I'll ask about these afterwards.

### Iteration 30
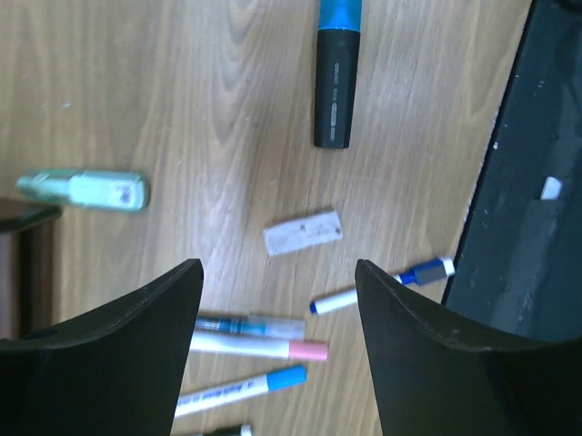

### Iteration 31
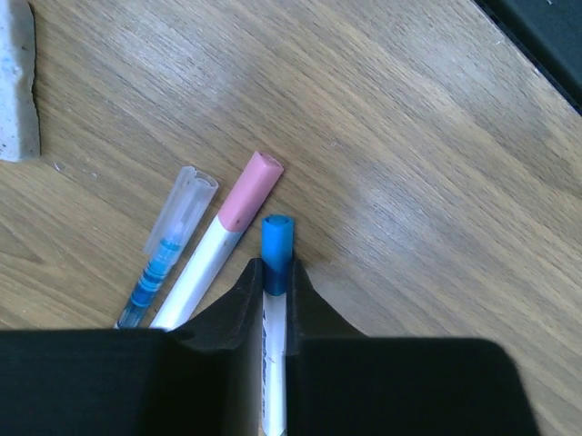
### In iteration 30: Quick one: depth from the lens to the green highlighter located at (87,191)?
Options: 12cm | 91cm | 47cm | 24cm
24cm

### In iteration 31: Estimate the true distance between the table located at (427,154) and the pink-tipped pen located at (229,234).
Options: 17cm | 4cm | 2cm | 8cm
8cm

